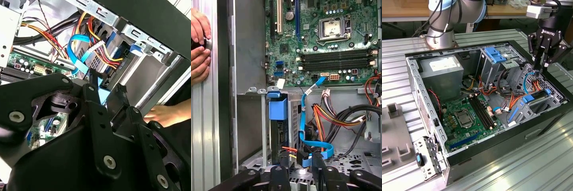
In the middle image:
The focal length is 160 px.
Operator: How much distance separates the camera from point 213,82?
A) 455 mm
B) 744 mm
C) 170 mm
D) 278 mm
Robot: A) 455 mm
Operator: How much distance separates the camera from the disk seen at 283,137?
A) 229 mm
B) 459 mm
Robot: A) 229 mm
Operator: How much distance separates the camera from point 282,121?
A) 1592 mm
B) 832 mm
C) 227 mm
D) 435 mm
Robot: C) 227 mm
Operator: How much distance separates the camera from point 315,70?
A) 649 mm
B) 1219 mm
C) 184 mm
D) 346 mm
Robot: D) 346 mm
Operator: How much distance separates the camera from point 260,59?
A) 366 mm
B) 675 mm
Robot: A) 366 mm
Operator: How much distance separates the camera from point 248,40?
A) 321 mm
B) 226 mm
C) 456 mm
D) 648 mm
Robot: A) 321 mm
